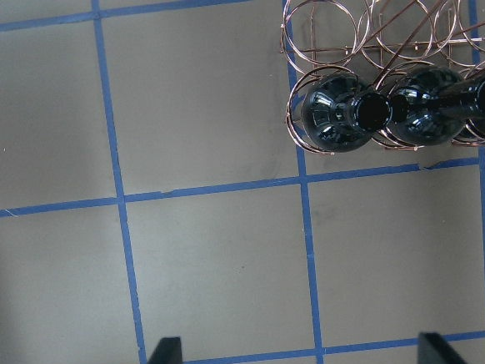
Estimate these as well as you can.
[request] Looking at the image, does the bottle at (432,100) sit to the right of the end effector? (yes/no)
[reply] Yes.
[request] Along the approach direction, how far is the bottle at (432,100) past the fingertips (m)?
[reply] Around 0.175 m.
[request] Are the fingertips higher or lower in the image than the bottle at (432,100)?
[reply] Lower.
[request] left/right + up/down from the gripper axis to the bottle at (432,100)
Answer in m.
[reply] Right: 0.123 m; up: 0.122 m.
